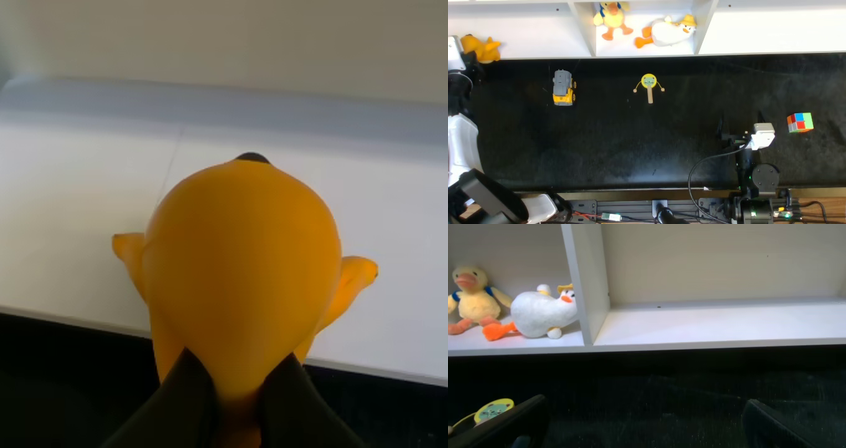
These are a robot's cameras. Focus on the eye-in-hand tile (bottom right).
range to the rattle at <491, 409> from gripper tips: 0.32 metres.
